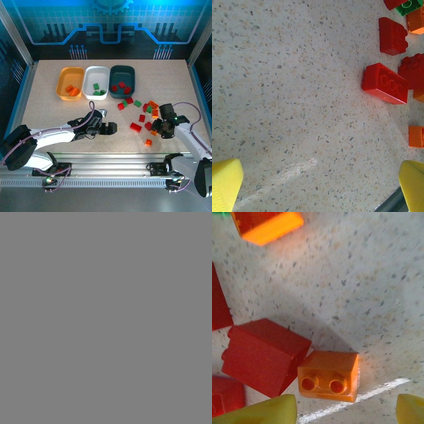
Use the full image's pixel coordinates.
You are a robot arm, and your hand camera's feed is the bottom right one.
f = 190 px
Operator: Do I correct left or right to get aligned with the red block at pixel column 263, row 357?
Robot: left
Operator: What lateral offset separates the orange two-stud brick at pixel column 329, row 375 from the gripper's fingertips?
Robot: left 0.009 m
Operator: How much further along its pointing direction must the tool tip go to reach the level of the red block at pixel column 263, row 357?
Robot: 0.022 m
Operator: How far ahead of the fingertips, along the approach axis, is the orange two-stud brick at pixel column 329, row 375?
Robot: 0.015 m
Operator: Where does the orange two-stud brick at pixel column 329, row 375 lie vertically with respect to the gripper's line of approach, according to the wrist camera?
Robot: up 0.005 m
